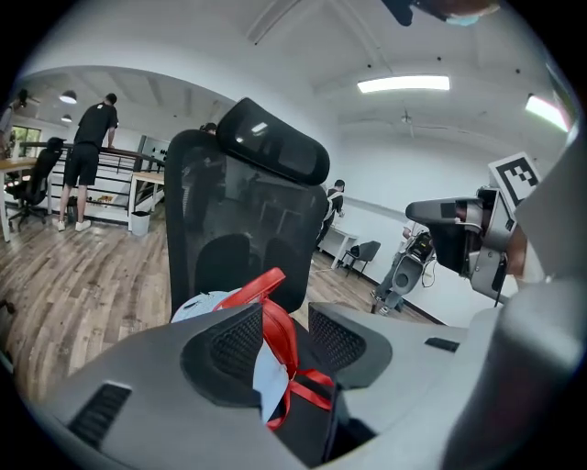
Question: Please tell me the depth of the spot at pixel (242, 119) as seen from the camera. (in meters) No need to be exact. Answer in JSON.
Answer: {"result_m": 0.25}

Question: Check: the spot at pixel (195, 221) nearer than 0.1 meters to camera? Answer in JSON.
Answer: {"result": false}

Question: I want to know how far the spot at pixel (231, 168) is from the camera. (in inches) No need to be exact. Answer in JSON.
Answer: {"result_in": 12}

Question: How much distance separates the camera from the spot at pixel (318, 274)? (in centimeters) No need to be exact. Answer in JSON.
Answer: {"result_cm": 212}

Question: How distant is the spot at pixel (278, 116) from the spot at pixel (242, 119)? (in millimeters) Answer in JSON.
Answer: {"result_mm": 2443}

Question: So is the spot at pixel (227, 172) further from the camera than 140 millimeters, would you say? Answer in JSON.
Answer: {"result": true}

